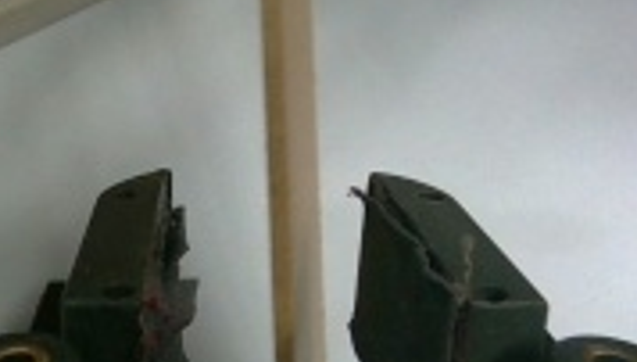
**How far is the point at (152, 327) from me, looking through this camera, in millimeters?**
79 millimeters

**what depth is the point at (155, 292) at
(in millimeters)**
83 millimeters

**Estimate depth: the point at (127, 342). (in millimeters)**
75 millimeters

